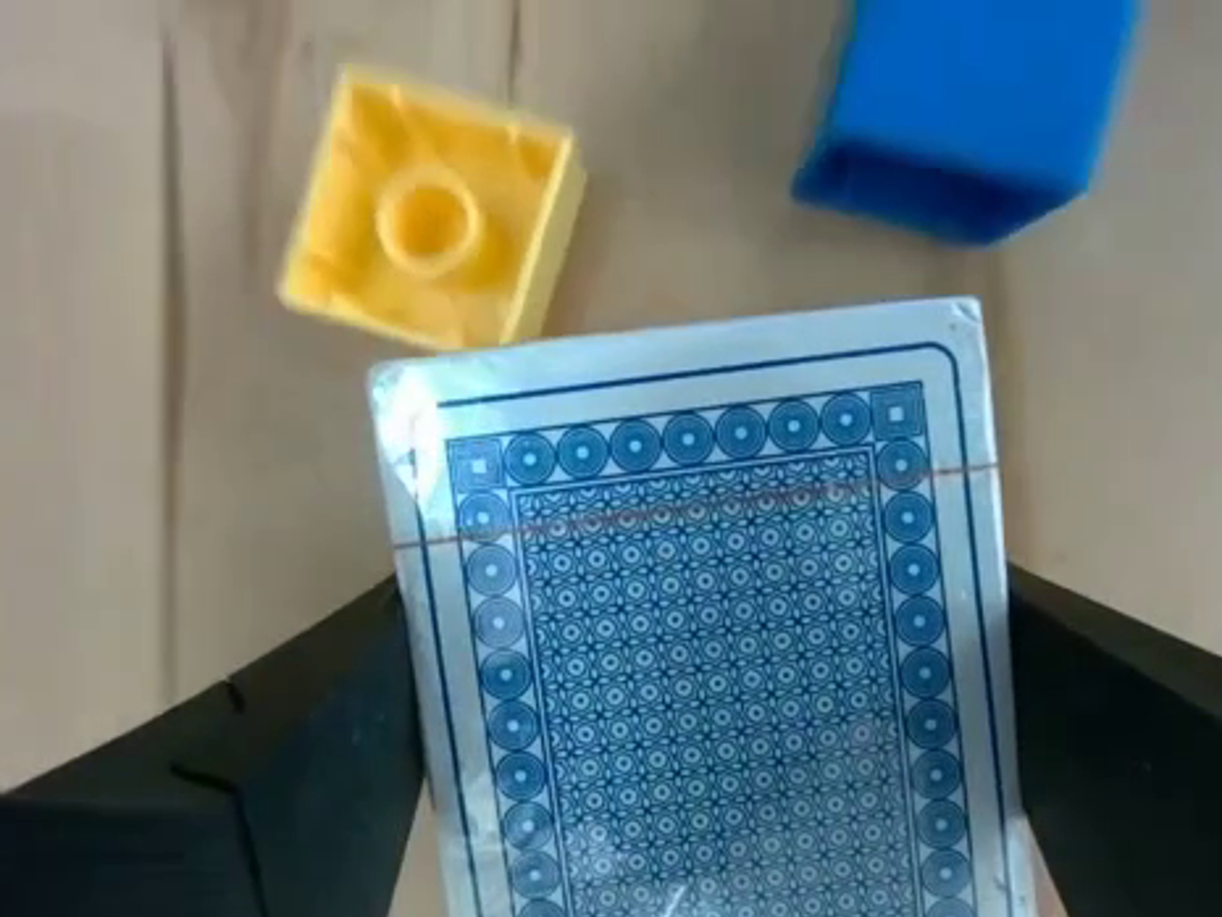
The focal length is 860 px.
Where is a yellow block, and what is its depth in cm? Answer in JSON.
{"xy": [432, 243], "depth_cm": 11.2}
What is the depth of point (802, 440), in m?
0.088
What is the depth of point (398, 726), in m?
0.085
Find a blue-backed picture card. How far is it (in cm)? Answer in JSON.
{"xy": [713, 658], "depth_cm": 9.0}
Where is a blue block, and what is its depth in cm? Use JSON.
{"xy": [963, 106], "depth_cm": 9.8}
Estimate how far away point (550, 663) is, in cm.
8.9
